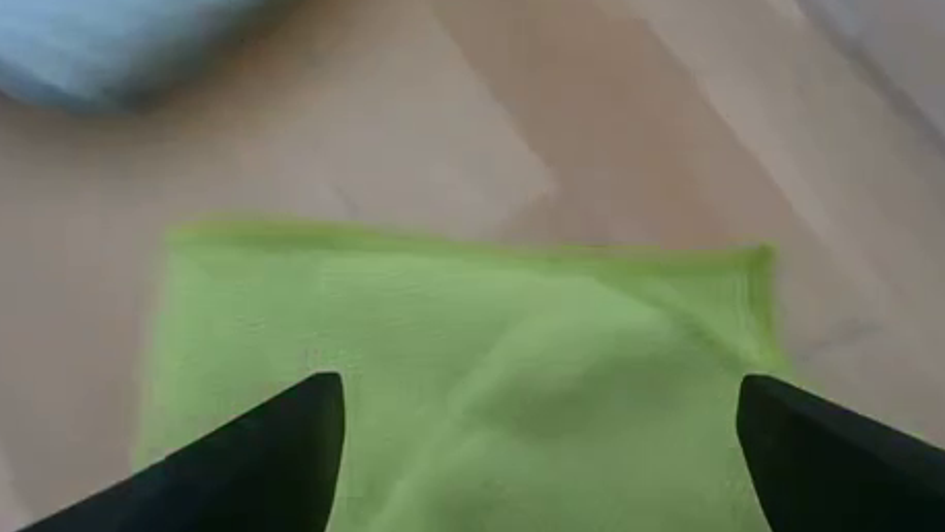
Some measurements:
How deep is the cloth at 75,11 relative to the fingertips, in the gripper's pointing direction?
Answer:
Looking down the gripper's axis, the fingertips are behind the cloth at 75,11 by 8.3 cm.
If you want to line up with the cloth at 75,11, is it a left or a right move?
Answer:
Relative to the gripper, the cloth at 75,11 is on the left.
